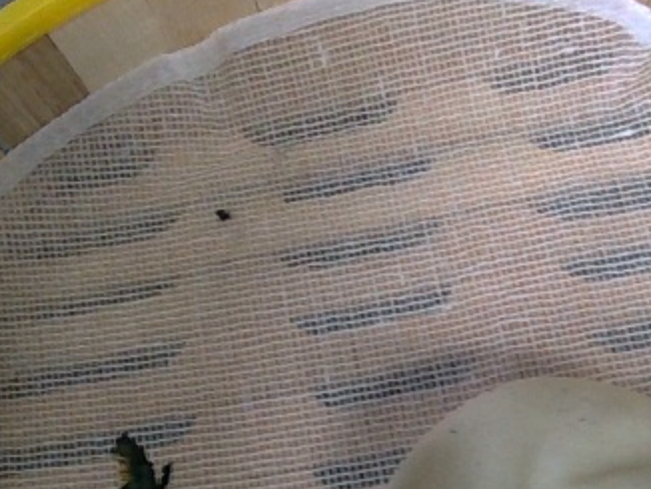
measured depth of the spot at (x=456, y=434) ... 9.9 centimetres
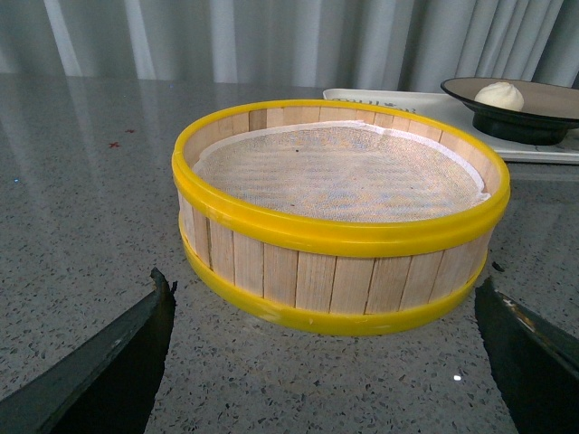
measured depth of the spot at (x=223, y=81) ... 71.1 centimetres
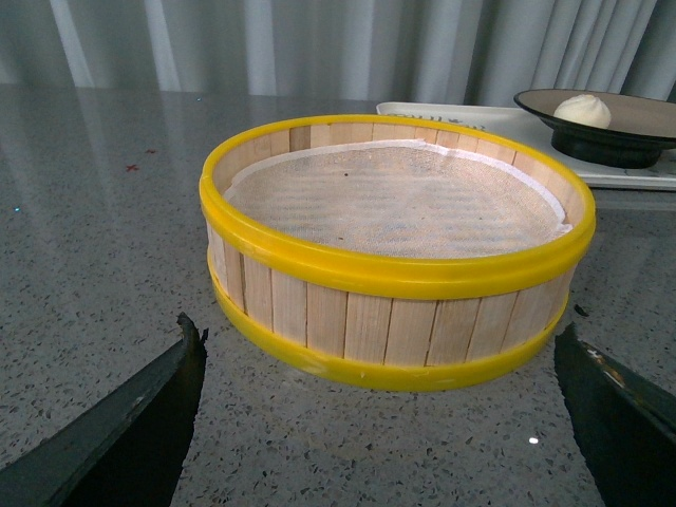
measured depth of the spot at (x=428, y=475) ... 15.9 centimetres
